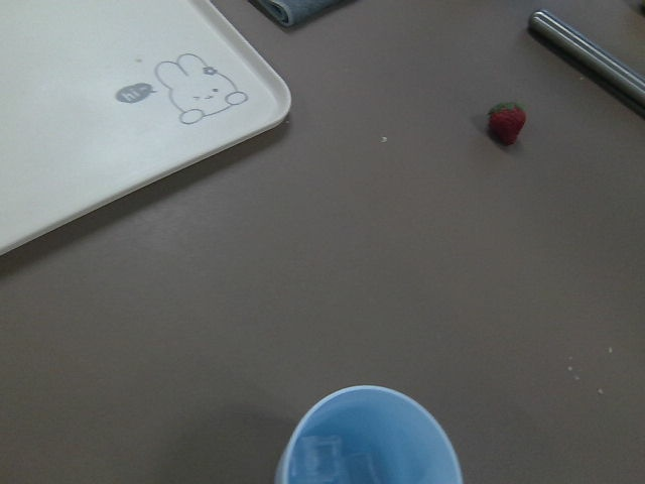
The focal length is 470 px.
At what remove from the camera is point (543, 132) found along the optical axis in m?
0.458

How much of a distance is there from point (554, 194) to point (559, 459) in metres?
0.225

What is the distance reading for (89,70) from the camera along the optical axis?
13.71 inches

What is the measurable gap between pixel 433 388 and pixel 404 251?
0.100 metres

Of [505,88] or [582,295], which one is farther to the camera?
[505,88]

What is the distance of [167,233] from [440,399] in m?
0.207

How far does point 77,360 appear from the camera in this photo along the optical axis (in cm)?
25.7

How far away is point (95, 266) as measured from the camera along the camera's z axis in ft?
0.928

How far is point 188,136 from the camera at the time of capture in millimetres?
344

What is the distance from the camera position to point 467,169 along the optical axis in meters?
0.406

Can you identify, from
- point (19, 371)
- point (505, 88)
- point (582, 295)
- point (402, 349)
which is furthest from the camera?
point (505, 88)

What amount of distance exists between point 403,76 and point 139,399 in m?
0.354

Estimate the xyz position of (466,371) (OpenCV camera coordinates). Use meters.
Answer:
(0.096, 0.085, 0.315)

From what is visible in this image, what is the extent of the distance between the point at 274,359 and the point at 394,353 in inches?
3.13

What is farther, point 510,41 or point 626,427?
point 510,41

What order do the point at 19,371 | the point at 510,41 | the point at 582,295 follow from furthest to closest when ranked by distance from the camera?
the point at 510,41, the point at 582,295, the point at 19,371

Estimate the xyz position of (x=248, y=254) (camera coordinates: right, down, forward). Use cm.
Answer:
(-5.0, 0.7, 31.4)

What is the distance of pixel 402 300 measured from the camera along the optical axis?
32.8 centimetres

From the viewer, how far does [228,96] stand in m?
0.371

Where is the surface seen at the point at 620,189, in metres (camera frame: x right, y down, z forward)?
(0.285, -0.053, 0.449)

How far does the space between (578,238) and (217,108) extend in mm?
321

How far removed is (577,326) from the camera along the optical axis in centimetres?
35.8

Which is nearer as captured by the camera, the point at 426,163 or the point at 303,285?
the point at 303,285
